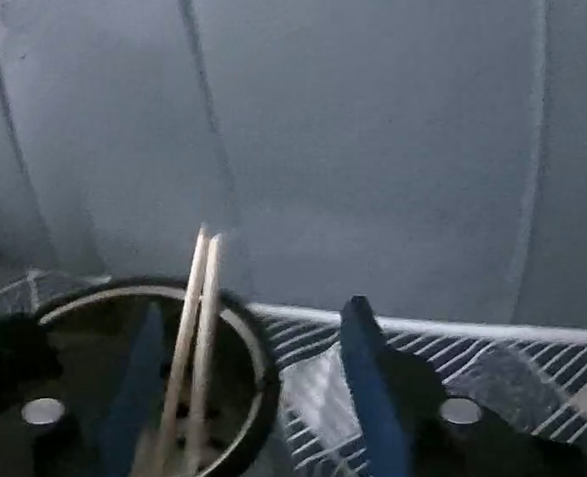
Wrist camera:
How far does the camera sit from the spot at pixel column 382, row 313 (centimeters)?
38.8
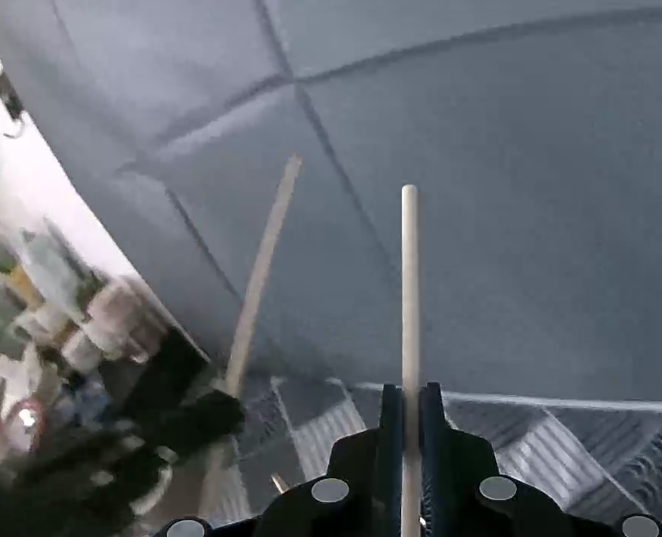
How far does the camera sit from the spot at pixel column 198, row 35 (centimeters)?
26.6
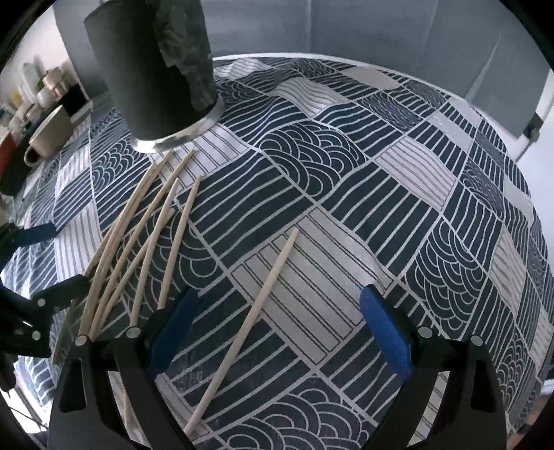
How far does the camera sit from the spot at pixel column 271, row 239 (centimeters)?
13.2
